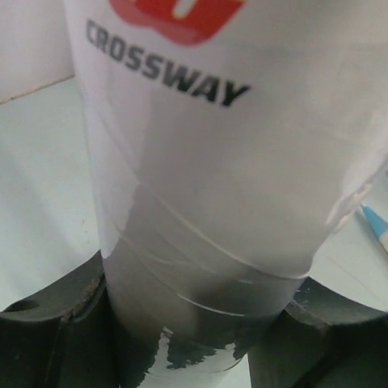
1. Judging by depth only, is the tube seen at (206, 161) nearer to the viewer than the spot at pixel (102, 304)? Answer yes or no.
Yes
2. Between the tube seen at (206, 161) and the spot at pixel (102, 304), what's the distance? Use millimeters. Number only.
51
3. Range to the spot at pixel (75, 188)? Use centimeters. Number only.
46.4
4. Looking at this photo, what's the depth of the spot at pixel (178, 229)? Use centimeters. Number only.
6.2
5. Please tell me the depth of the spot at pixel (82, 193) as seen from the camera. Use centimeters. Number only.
45.9
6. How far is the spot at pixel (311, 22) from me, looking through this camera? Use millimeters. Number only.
42
